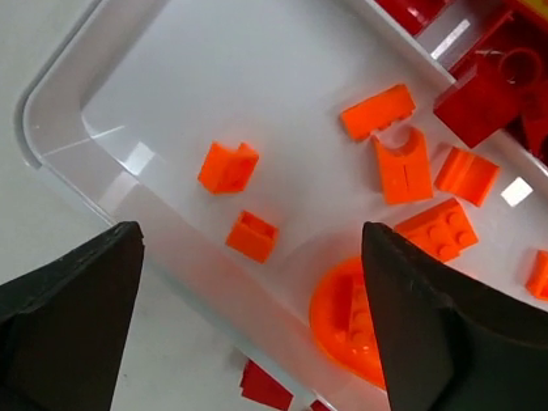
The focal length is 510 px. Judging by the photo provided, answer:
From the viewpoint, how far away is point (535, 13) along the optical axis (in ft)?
0.466

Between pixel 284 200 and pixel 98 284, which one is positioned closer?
pixel 98 284

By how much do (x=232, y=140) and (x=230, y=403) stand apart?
0.115 metres

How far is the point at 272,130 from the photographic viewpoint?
18.7 cm

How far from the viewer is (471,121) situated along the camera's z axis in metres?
0.141

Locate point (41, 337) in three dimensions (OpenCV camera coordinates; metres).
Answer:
(-0.040, 0.022, 0.087)

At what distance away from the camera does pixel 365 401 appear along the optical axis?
19.4 centimetres

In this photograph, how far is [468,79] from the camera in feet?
0.458

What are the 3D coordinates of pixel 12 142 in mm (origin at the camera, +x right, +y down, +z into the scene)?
(-105, -25, 202)

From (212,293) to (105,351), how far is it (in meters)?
0.056

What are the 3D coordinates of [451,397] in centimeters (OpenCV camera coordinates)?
(2.7, 2.9, 7.8)

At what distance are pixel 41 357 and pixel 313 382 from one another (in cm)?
10.9

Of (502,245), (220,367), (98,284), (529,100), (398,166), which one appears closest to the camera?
(98,284)

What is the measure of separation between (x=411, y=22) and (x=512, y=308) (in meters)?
0.104

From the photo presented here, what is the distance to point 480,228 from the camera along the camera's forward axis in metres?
0.189

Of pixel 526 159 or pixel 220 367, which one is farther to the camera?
pixel 220 367

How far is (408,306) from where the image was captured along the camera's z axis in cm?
10.0

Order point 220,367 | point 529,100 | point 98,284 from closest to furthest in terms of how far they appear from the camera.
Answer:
point 98,284, point 529,100, point 220,367

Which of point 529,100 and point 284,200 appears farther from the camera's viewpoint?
point 284,200

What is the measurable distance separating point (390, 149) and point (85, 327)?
11.5 cm

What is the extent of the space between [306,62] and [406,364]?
0.113 meters

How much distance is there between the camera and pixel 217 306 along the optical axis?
0.169 meters

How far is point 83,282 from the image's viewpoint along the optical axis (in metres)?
0.106
